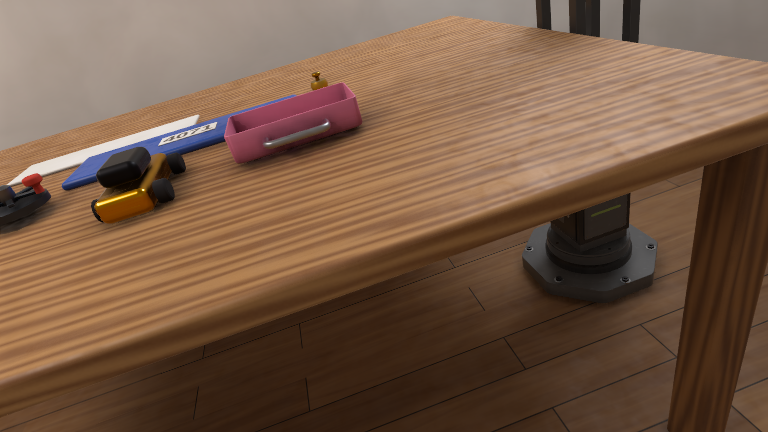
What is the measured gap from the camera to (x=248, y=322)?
431 millimetres

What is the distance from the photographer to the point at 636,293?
1.263 m

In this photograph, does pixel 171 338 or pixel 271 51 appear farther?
pixel 271 51

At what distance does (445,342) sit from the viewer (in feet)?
4.189

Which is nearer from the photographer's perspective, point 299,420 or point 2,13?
point 299,420

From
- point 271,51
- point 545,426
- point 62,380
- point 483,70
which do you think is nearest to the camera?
point 62,380

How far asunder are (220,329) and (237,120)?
488mm

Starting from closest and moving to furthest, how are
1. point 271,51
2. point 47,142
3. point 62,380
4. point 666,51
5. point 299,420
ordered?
point 62,380 < point 666,51 < point 299,420 < point 47,142 < point 271,51

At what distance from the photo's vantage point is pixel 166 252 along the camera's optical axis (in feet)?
1.758

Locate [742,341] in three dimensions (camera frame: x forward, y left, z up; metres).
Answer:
(0.727, -0.589, -0.206)

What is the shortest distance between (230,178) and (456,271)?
3.281 feet

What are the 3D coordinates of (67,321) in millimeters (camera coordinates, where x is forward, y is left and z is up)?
(457, 327, -109)

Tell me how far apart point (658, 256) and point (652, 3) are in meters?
1.129

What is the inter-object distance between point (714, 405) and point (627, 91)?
0.605 meters

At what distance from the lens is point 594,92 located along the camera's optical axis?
0.643 meters

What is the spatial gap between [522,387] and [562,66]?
759 mm

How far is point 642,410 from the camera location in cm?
98.1

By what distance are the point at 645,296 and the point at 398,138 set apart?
0.978 meters

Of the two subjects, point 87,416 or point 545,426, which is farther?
point 87,416

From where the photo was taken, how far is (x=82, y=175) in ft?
2.804

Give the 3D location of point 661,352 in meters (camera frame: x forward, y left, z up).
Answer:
(1.089, -0.682, -0.336)

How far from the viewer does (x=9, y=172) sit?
1111 millimetres

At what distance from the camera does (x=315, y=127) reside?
2.264 feet
